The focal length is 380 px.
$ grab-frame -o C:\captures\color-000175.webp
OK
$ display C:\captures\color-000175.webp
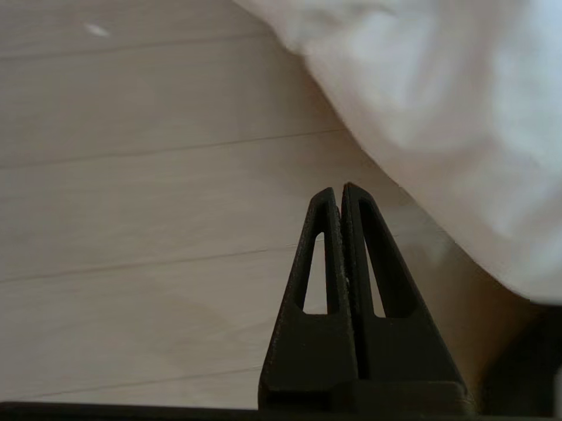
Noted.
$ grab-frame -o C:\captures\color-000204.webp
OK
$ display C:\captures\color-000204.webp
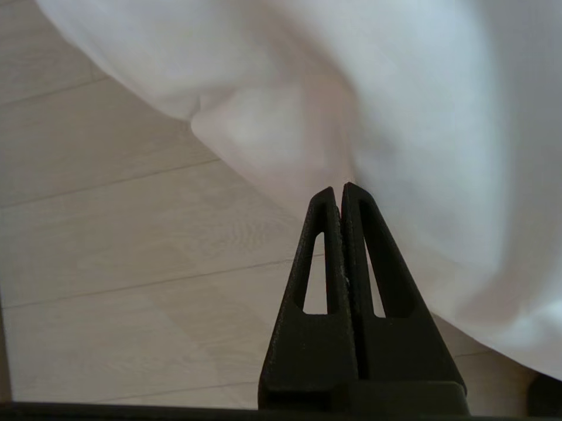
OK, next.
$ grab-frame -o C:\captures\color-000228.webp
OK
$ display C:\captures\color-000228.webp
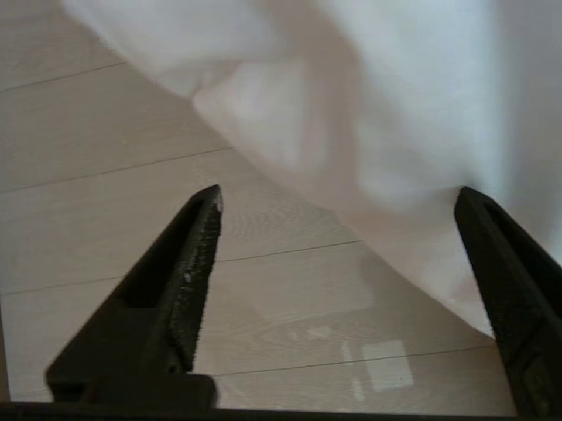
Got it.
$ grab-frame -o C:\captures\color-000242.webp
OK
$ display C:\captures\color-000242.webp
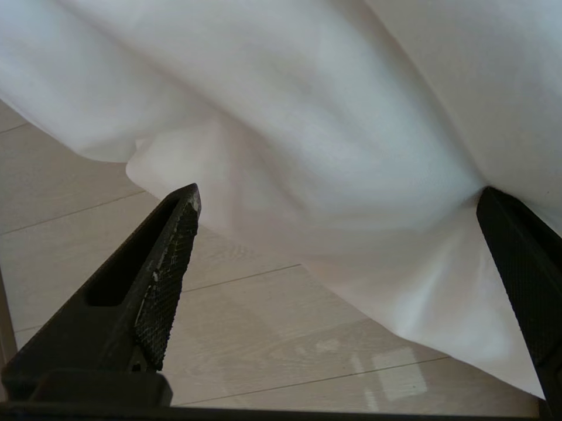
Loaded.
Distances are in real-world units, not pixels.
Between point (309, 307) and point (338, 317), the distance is 5.0 centimetres.
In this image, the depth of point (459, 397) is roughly 56.8 centimetres.
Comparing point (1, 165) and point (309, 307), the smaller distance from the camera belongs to point (309, 307).
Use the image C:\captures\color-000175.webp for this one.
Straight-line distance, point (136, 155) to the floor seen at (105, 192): 8.4 centimetres.
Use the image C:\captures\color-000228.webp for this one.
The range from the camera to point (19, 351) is 77.8 centimetres.
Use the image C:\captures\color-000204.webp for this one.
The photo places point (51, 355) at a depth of 76.1 centimetres.
